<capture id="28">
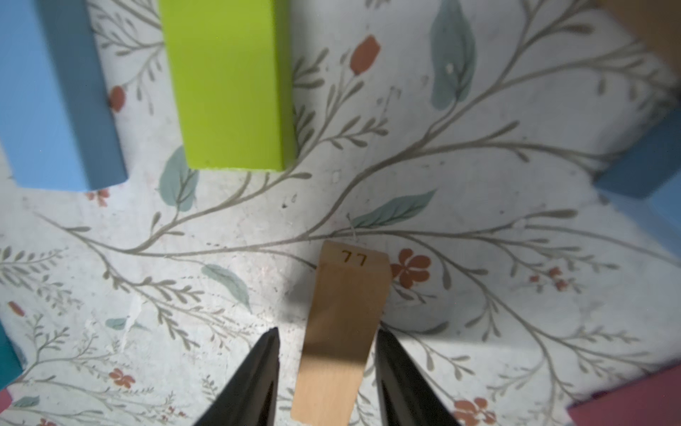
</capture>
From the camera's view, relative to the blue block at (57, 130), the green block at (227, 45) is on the right.
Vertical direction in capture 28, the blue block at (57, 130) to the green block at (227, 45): up.
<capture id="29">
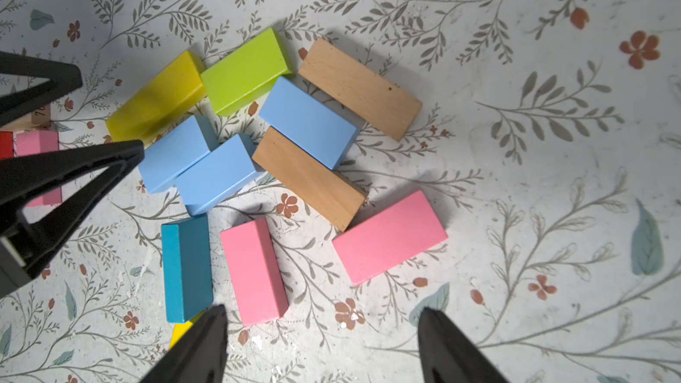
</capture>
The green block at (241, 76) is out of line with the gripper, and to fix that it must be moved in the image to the right.
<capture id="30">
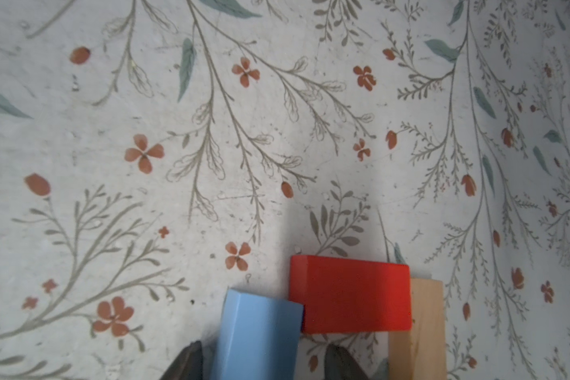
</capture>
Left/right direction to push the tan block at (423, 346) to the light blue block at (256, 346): left.
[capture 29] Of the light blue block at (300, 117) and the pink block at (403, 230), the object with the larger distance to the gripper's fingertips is the light blue block.
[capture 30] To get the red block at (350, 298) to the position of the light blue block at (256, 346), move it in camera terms 41mm to the left, 10mm down and 20mm back.
